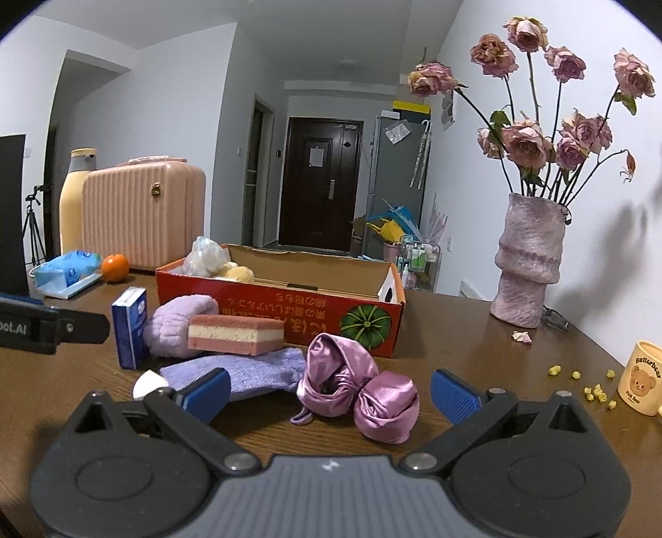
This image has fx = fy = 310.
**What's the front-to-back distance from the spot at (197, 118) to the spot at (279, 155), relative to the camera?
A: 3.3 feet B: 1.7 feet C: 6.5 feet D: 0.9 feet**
C: 6.5 feet

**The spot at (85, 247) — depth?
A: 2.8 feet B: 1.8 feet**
B: 1.8 feet

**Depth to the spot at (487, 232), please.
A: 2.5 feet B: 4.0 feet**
B: 4.0 feet

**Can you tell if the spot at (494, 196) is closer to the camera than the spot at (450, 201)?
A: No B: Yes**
B: Yes

